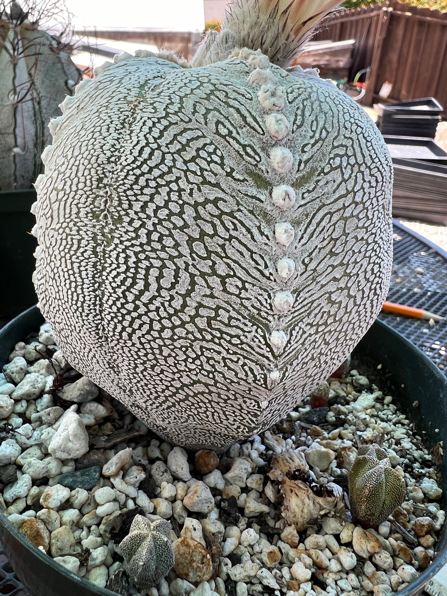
Input: How far from the camera would you say the stacked black nursery tray near (x=409, y=117) is?
Output: 116.1cm
